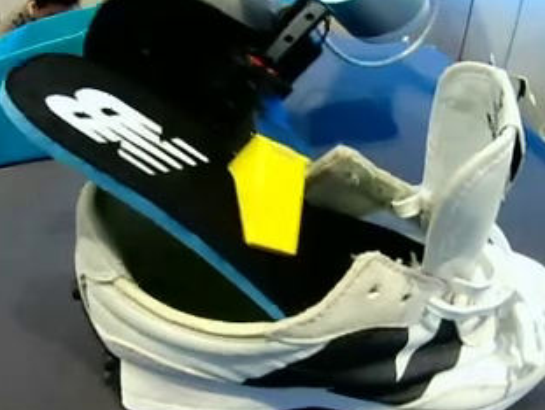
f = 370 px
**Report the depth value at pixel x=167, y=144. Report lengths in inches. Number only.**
5.2

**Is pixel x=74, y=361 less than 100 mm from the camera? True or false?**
False.

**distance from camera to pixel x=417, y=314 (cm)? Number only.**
13.1

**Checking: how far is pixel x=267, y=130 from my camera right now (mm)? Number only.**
148

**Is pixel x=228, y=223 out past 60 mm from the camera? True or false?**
True.

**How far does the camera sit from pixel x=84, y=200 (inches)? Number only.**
5.4

